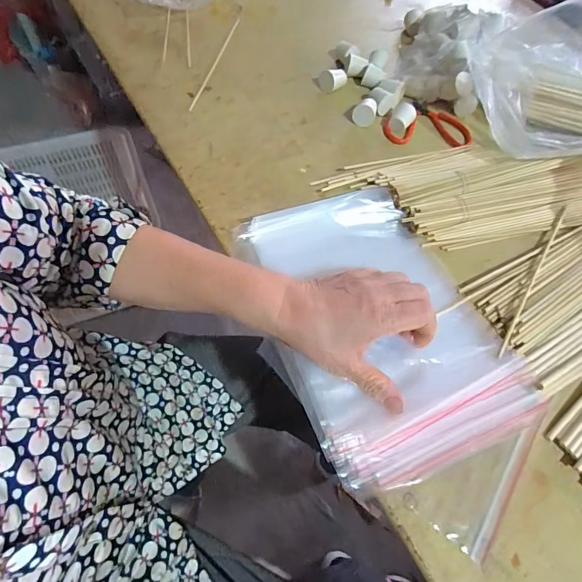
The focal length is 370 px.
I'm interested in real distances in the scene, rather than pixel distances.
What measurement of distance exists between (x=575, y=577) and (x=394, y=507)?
131 millimetres

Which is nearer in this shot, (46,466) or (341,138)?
(46,466)

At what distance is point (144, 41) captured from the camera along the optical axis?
0.56 meters

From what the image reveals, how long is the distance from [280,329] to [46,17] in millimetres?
1626

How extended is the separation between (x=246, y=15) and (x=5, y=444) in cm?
69.5

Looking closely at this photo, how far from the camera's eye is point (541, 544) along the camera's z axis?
0.919ft

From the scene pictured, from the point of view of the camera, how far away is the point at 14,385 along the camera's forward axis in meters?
0.24

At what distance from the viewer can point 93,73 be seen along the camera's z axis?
1368mm

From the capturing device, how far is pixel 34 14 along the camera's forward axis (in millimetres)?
1272

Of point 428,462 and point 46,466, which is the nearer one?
point 46,466

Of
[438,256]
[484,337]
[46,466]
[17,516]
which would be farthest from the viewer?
[438,256]

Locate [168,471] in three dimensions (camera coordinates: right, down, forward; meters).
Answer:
(-0.147, 0.217, 0.444)

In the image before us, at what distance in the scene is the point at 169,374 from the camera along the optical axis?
1.651 feet

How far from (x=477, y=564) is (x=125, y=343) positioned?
0.45 meters

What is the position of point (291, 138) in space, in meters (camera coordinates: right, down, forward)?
(0.000, -0.196, 0.471)

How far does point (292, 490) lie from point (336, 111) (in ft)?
2.84

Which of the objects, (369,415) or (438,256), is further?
(438,256)

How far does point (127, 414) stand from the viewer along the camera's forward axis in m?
0.37

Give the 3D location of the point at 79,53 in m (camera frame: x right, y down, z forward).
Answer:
(-0.783, -0.879, 1.333)

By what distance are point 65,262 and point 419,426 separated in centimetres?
32.9

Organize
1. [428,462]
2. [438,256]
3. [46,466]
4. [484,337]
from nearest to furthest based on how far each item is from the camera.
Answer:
1. [46,466]
2. [428,462]
3. [484,337]
4. [438,256]

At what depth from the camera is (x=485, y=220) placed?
1.374 feet

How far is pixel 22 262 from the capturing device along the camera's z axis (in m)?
0.27
